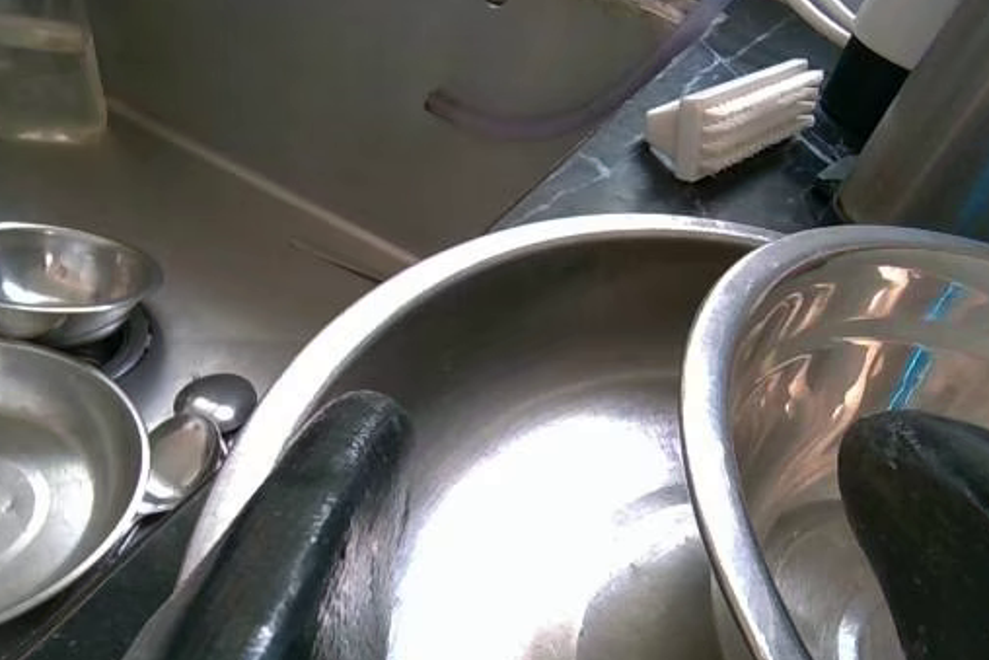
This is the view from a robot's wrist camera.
Query: What does the white scrub brush measure across, in mm? Format: JSON
Result: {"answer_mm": 24}
Query: How far do you reckon the little steel cup is from the white scrub brush, in mm? Format: JSON
Result: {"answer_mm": 399}
Query: ok so the big outer bowl located at (479, 600) and the little steel cup, which one is further away from the camera in this shot
Format: JSON
Result: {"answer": "little steel cup"}
Query: The white scrub brush or the smaller bowl located at (805, 481): which one is farther away from the camera? Format: JSON
Result: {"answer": "white scrub brush"}
